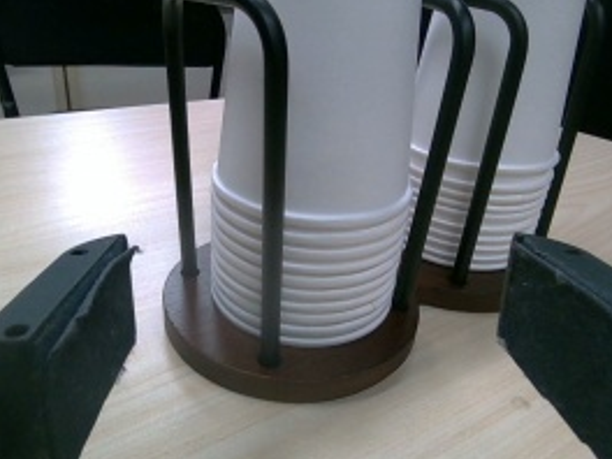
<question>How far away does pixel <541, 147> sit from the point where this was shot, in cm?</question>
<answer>22.7 cm or so.</answer>
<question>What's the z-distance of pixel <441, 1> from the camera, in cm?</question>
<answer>Looks like 17.0 cm.</answer>
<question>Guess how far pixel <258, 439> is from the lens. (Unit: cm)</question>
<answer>It's roughly 16.1 cm from the lens.</answer>
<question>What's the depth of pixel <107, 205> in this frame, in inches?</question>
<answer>About 11.8 in.</answer>
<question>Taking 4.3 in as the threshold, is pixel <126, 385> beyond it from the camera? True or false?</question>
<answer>true</answer>
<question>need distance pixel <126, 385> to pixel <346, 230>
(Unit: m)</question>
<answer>Estimated: 0.095 m.</answer>
